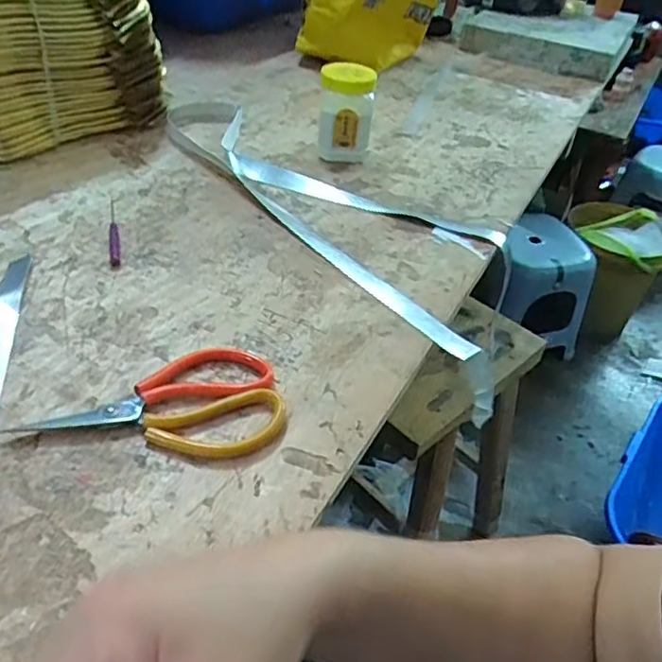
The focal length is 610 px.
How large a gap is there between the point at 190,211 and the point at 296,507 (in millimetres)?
401

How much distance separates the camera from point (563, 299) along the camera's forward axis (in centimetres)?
146.4

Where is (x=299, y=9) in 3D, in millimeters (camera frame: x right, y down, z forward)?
(-59, -601, 1149)

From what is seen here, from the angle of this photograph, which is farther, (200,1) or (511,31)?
(511,31)

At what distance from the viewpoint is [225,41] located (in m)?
1.09

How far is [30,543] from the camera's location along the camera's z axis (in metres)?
0.37

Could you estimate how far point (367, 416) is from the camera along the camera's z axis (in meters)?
0.48

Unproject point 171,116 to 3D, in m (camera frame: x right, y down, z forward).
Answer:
(-0.223, -0.300, 0.859)

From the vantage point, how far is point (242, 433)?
1.476 feet

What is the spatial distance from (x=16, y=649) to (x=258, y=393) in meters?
0.22

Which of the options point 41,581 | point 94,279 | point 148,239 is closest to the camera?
point 41,581

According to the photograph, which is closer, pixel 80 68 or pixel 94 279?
pixel 94 279

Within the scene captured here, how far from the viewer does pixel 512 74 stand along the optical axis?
116.1 cm

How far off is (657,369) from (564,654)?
59.96 inches

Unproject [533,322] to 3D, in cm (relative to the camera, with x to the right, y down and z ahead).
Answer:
(50.2, -2.2, 151.9)

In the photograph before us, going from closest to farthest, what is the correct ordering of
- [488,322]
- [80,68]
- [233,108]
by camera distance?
[80,68] < [233,108] < [488,322]

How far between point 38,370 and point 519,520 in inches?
40.78

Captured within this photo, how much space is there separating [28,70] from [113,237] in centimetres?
25.1

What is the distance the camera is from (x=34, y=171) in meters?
0.73

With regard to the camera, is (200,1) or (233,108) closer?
(233,108)

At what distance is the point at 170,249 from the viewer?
62.9cm

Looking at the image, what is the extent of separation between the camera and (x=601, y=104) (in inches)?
65.40

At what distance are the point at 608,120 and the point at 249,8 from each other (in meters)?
1.19
